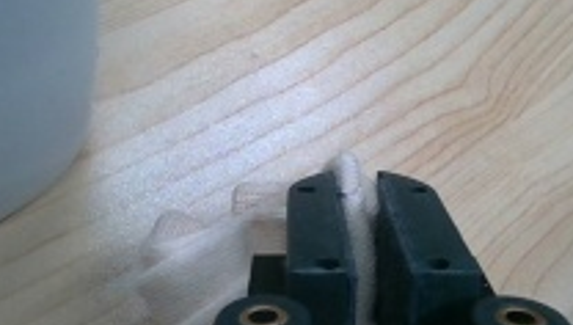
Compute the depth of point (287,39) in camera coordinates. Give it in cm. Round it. 18
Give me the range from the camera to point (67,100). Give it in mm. 112
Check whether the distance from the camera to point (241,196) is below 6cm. nope
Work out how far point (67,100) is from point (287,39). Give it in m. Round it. 0.08
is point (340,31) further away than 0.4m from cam nope
